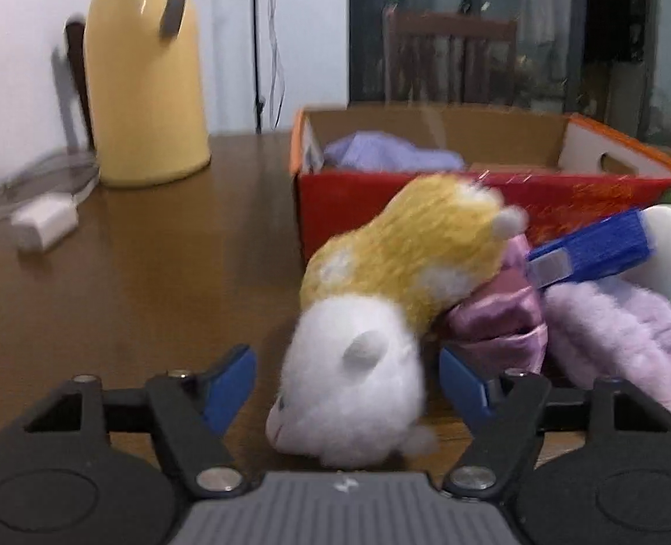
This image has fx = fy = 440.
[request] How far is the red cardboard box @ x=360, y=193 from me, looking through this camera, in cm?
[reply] 24.5 cm
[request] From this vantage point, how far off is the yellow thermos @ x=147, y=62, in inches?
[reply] 14.9 in
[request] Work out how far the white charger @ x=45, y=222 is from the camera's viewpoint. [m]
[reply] 0.313 m
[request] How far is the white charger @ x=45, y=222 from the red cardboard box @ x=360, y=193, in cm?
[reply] 27.3 cm
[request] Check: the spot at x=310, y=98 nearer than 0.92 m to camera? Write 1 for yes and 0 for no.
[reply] 0
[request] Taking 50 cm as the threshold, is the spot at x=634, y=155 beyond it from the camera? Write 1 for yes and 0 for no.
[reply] 0
